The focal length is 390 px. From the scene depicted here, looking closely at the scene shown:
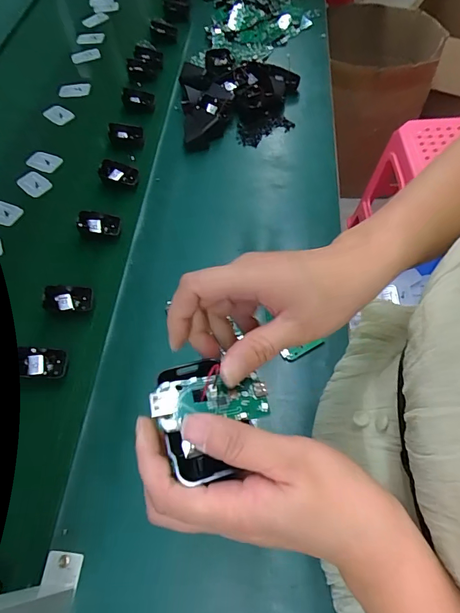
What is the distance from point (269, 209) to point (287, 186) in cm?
7.0

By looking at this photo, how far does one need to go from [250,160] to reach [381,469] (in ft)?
2.075

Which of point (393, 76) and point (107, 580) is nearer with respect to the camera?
point (107, 580)

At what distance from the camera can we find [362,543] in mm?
174

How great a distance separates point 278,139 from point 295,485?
74.4 centimetres

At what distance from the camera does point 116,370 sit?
1.776 feet

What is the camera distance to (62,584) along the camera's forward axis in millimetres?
419

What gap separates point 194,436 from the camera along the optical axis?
0.622ft

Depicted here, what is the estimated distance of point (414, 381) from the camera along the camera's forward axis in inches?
7.64

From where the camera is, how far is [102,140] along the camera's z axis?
0.807 m

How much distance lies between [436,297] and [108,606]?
1.474 ft

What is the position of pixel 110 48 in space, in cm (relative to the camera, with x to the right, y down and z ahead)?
(-30.9, -66.7, 101.1)

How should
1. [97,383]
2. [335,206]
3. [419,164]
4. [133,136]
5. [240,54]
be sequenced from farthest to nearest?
1. [419,164]
2. [240,54]
3. [133,136]
4. [335,206]
5. [97,383]

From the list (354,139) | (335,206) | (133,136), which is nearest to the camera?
(335,206)

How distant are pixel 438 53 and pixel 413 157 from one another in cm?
34.2

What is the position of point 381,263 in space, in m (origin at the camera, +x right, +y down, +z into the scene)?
(0.090, -0.026, 0.233)

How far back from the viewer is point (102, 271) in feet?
2.205

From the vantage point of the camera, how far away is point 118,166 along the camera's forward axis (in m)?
0.739

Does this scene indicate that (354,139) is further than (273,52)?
Yes

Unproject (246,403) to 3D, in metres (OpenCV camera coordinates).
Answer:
(0.009, 0.053, 0.216)

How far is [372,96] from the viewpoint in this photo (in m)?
1.242

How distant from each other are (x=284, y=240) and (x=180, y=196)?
0.201 metres
